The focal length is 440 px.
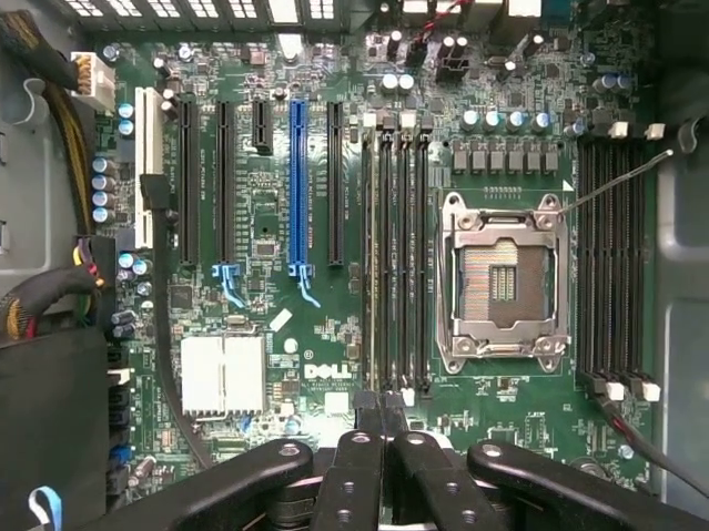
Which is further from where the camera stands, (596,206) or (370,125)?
(596,206)

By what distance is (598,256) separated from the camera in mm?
250

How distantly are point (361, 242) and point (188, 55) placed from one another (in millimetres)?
143

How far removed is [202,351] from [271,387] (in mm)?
43

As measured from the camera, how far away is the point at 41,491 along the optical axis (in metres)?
0.171

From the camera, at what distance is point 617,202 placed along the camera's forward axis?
0.247m

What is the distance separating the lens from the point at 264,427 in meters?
0.245

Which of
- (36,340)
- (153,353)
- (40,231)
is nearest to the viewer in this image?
(36,340)

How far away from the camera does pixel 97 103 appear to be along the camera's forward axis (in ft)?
0.755

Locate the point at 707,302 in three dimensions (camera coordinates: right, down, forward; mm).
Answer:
(180, 19, 221)

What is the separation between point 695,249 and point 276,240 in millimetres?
226

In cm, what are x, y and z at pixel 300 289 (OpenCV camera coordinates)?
(-3.1, 1.4, 24.6)

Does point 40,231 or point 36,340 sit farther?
point 40,231

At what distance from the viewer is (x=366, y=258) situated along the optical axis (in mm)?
246

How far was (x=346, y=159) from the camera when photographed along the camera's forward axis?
24.7 centimetres

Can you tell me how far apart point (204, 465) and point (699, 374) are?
0.878ft

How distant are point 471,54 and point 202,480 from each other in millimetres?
251

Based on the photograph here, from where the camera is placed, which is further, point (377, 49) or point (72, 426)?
point (377, 49)

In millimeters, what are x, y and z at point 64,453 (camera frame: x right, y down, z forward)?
(-126, 82, 186)

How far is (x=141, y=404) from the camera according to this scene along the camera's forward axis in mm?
245

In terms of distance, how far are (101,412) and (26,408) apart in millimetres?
54

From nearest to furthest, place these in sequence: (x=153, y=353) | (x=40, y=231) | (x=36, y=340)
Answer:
(x=36, y=340) → (x=40, y=231) → (x=153, y=353)

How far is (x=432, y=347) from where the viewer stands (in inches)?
9.77
